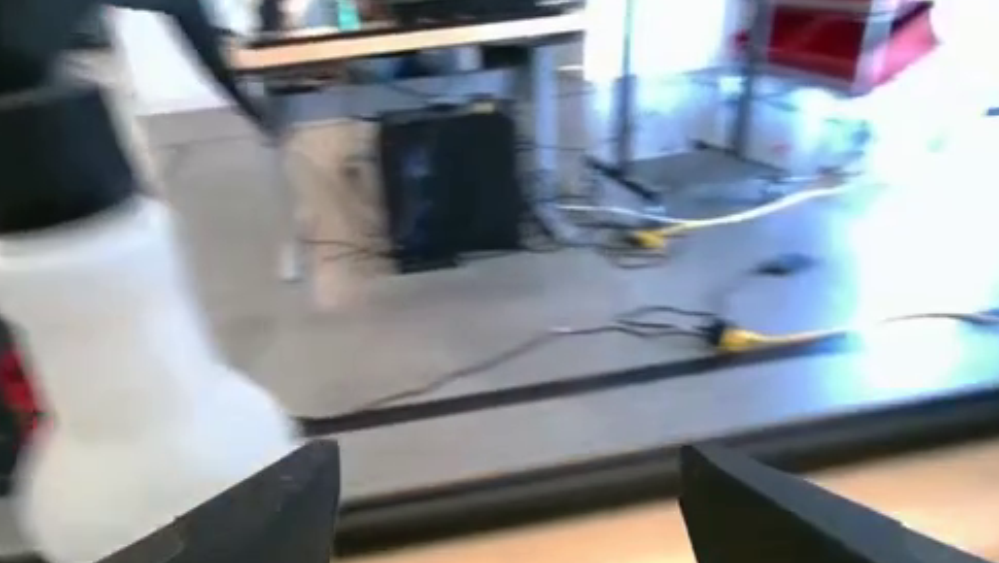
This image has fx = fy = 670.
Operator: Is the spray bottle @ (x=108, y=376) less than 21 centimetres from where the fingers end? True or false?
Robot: true
